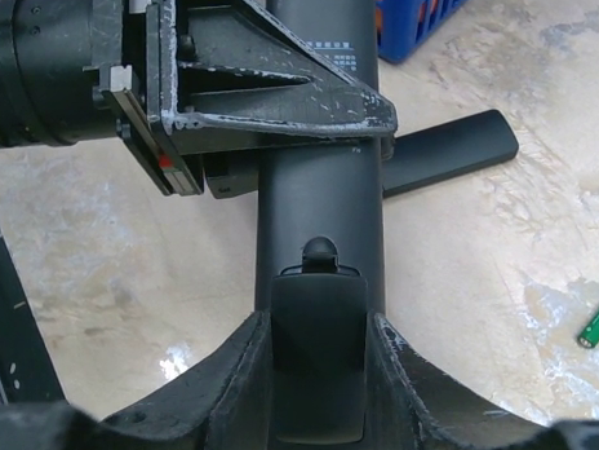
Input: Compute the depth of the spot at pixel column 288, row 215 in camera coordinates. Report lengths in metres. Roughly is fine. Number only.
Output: 0.18
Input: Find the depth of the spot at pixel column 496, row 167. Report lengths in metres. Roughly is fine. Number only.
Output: 0.33
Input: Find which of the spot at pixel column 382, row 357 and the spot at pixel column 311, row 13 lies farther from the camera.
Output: spot at pixel column 311, row 13
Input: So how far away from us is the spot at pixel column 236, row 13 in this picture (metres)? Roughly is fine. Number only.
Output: 0.20
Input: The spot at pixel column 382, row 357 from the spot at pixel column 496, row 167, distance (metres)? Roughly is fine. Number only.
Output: 0.26
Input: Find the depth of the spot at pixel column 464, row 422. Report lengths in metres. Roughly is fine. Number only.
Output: 0.07
